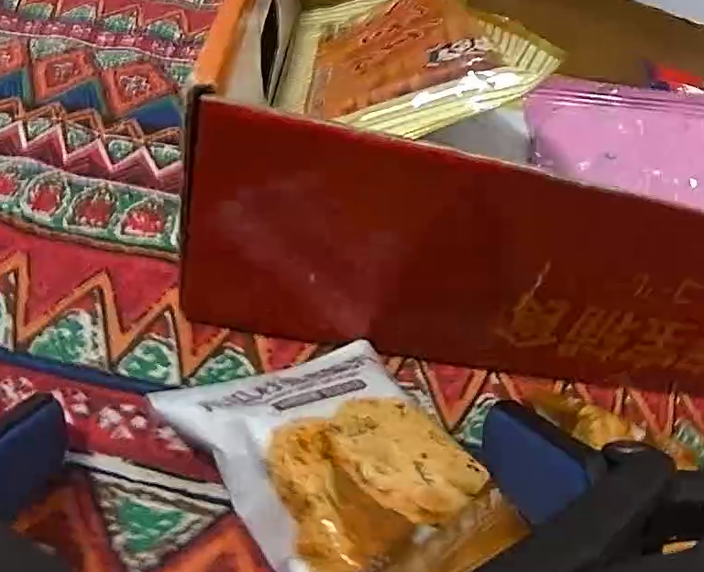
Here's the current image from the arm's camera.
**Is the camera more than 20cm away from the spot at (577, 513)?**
No.

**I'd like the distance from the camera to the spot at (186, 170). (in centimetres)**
I'd estimate 14.7cm.

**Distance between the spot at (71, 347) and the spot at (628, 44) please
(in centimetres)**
31.6cm or so.

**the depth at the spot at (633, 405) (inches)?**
Somewhere near 7.6in.

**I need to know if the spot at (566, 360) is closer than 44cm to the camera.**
Yes.

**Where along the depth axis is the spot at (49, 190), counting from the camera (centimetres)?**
Roughly 20.4cm.

